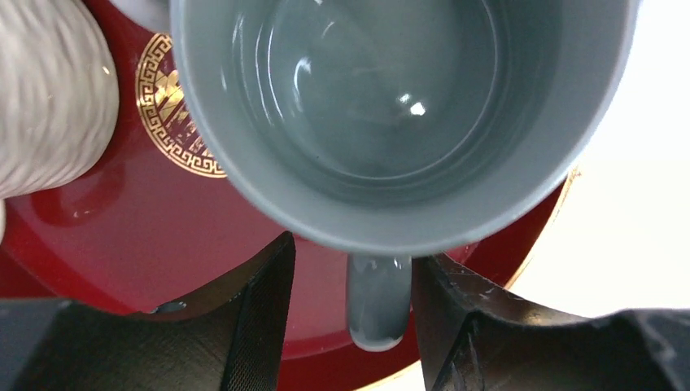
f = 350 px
Q: Question for the scene: gripper goes 2 centimeters ahead in its facing direction — is the grey-green cup seen at (390, 123) still beyond it? Write 1 for yes and 0 for no.
A: 0
Q: fingertips—the ribbed cup seen at (40, 98) distance? Measure in cm. Number only.
A: 12.2
Q: Gripper needs to go left or right to reach the red tray seen at (123, 235)?
A: left
Q: Is the pointing axis of your fingers within 2.4 centimeters of the grey-green cup seen at (390, 123)? Write 1 for yes and 0 for no.
A: 0
